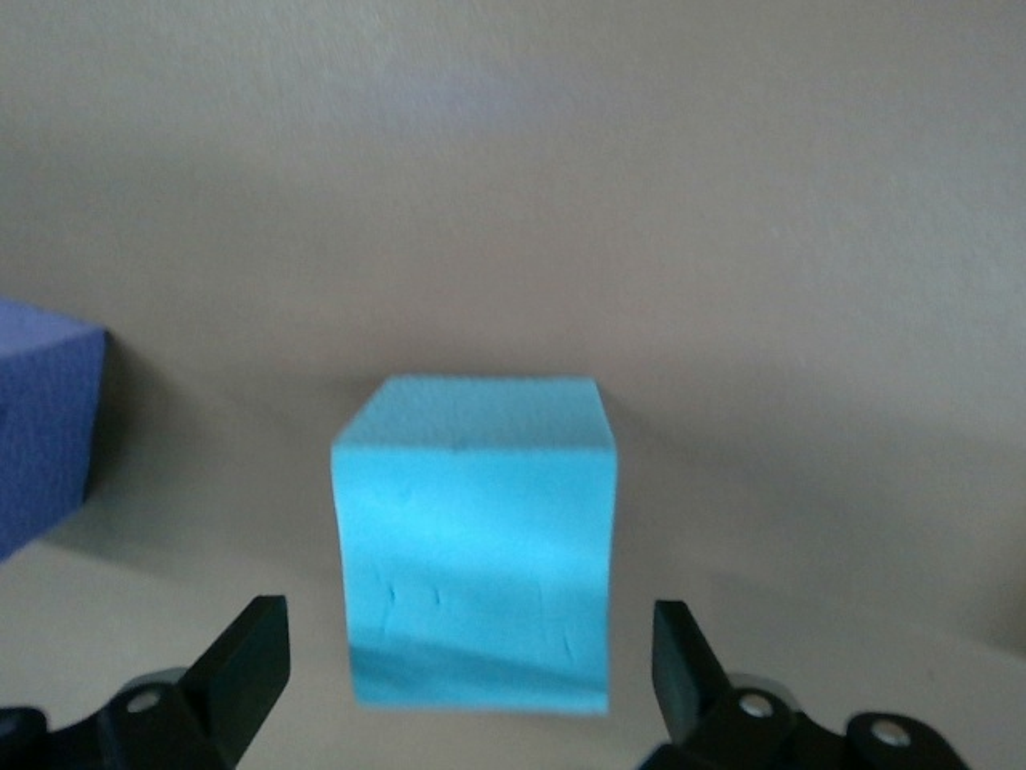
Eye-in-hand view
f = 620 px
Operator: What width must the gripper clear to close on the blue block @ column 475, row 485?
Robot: 5.5 cm
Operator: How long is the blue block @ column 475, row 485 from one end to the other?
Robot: My estimate is 8.1 cm.
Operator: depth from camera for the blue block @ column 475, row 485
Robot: It's roughly 12.4 cm from the lens.
